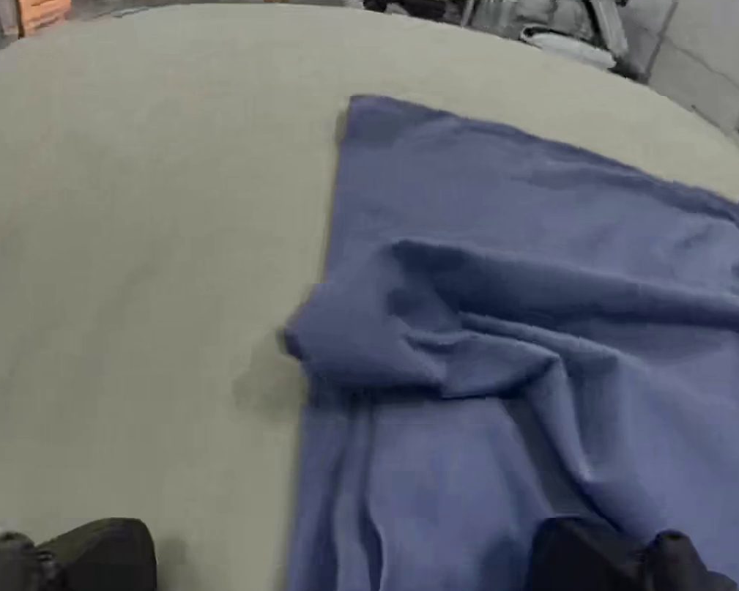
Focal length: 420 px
Report the point-to-point distance between point 299,17 and point 587,61. I need it in centimeters. Answer in a sentence.
=> A straight line from point 299,17 to point 587,61 would be 202.6 centimeters long.
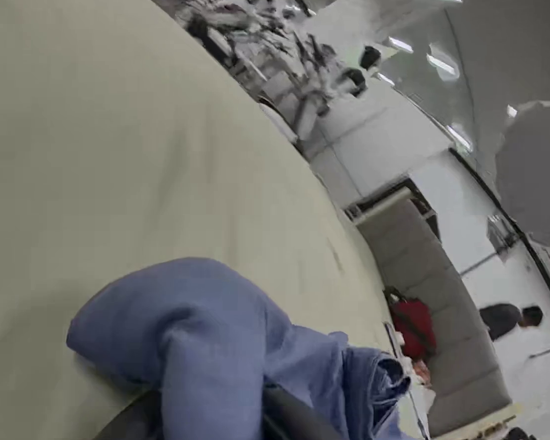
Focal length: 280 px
Report the point-to-point distance between point 302,205 and point 264,103. I need it in centimeters. Answer in a sentence.
=> A straight line from point 302,205 to point 264,103 would be 229.9 centimeters long.
